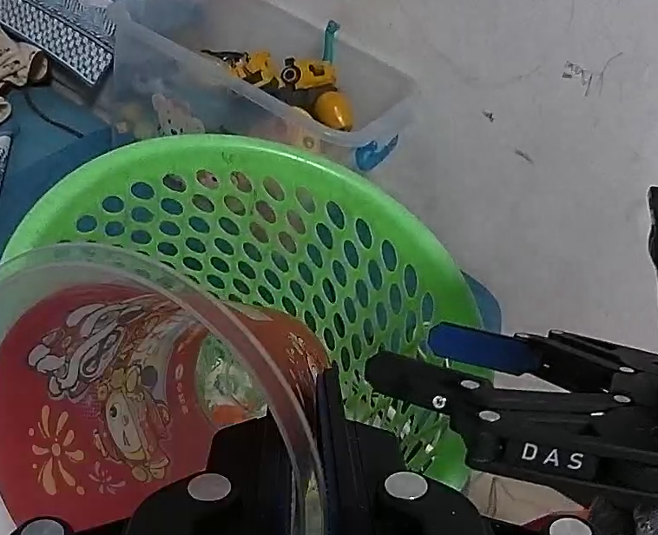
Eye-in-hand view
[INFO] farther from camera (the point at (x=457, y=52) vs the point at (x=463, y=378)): The point at (x=457, y=52).
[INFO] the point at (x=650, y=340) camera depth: 88.5 cm.
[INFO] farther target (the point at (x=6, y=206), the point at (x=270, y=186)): The point at (x=6, y=206).
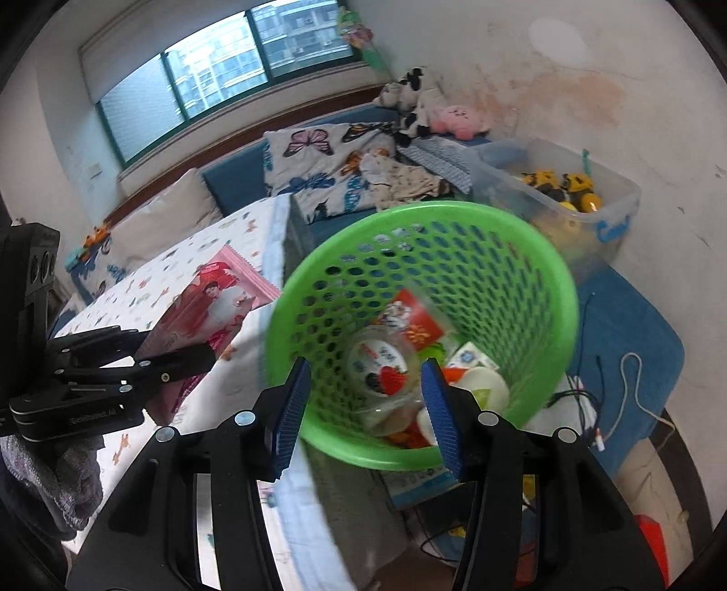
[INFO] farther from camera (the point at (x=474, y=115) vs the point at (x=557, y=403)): The point at (x=474, y=115).
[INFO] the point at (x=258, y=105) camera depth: 147.7 cm.
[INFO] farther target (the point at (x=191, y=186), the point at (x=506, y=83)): The point at (x=191, y=186).
